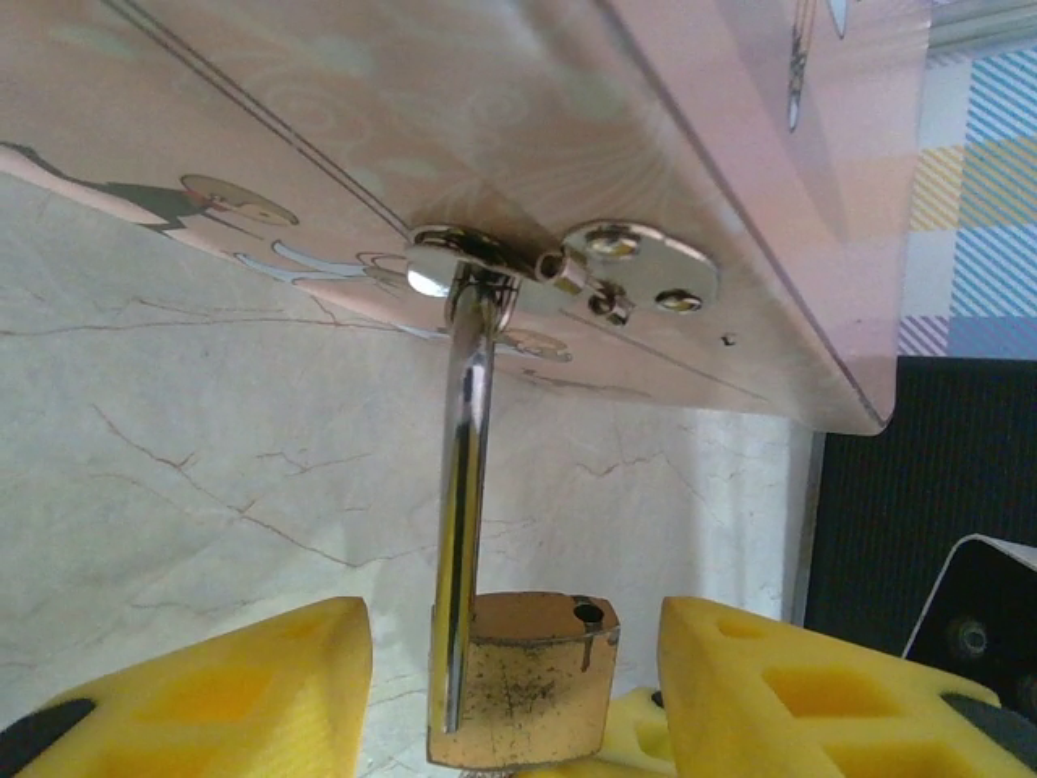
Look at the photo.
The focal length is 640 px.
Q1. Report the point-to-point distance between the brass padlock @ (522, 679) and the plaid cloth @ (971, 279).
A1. 690 millimeters.

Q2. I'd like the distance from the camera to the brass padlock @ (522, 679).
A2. 97 millimeters.

